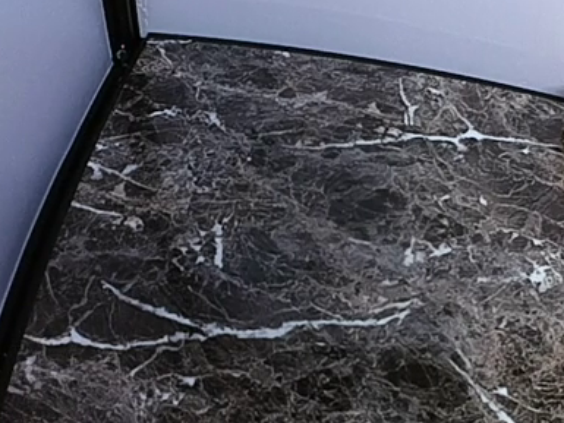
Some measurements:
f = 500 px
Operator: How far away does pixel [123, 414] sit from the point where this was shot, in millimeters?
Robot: 303 mm
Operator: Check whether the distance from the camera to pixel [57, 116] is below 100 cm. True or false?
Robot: True
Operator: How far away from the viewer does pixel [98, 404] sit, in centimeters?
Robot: 30.6 cm
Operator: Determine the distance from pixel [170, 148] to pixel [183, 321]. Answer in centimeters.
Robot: 16.3 cm
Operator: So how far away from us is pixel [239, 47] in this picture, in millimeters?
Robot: 523 mm
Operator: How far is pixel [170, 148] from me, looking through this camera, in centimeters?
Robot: 43.7 cm
